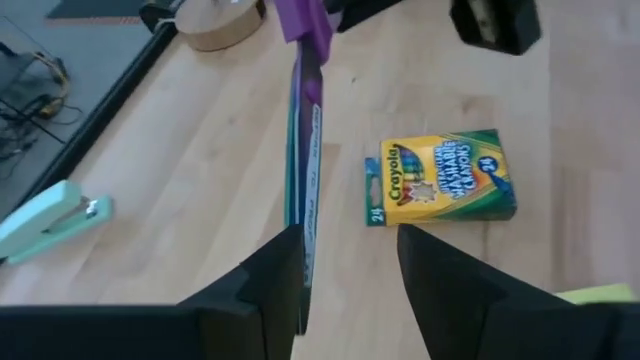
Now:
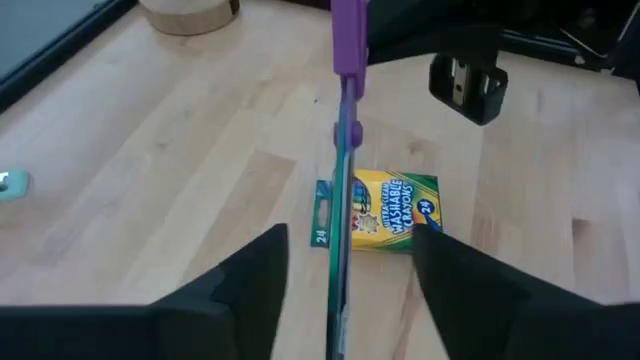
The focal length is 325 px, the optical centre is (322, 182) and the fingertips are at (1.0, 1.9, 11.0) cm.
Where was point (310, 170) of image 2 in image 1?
[357, 150]
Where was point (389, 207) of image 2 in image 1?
[445, 171]
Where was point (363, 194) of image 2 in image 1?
[414, 163]
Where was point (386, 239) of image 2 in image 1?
[446, 206]
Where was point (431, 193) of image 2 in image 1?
[492, 148]
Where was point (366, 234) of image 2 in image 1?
[423, 204]
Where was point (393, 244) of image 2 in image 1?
[454, 211]
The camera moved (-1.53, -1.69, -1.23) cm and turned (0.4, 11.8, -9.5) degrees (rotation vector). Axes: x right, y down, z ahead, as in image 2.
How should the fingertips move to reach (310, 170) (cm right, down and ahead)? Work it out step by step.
Same point in image 1: (357, 150)
Lens distortion: small
With the camera's turn undone = (357, 150) rotated by (-0.4, -11.8, 9.5) degrees = (295, 153)
Disparity in y = 153 - 170 = -17 px
Pixels from centre = 153 - 182 = -29 px
Depth = (focal length * move down - pixels from centre * move ahead) / disparity = (325 * (-1.69) - (-29) * (-1.23)) / (-17) = (-549.25 - 35.67) / (-17) = -584.92 / (-17) = 34.4 cm
Right of the camera = (x - centre x) * depth / focal length = (310 - 322) * 34.4 / 325 = -1.3 cm
Down from the camera = (y - centre y) * depth / focal length = (170 - 182) * 34.4 / 325 = -1.3 cm
From the fingertips = (right, down, depth) - fingertips = (-1.3, -1.3, 34.4) - (1.0, 1.9, 11.0) = (-2.3, -3.2, 23.4) cm
Would the fingertips close on that exact spot? no
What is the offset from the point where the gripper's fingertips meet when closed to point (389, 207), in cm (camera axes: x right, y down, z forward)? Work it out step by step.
Same point in image 1: (445, 171)
Lens distortion: small
With the camera's turn undone = (445, 171) rotated by (-0.4, -11.8, 9.5) degrees = (373, 188)
Disparity in y = 188 - 207 = -19 px
Pixels from centre = 188 - 182 = 6 px
Depth = (focal length * move down - pixels from centre * move ahead) / disparity = (325 * (-1.69) - 6 * (-1.23)) / (-19) = (-549.25 - (-7.38)) / (-19) = -541.87 / (-19) = 28.5 cm
Right of the camera = (x - centre x) * depth / focal length = (389 - 322) * 28.5 / 325 = 5.9 cm
Down from the camera = (y - centre y) * depth / focal length = (207 - 182) * 28.5 / 325 = 2.2 cm
From the fingertips = (right, down, depth) - fingertips = (5.9, 2.2, 28.5) - (1.0, 1.9, 11.0) = (4.9, 0.3, 17.5) cm
Would the fingertips close on that exact spot? no
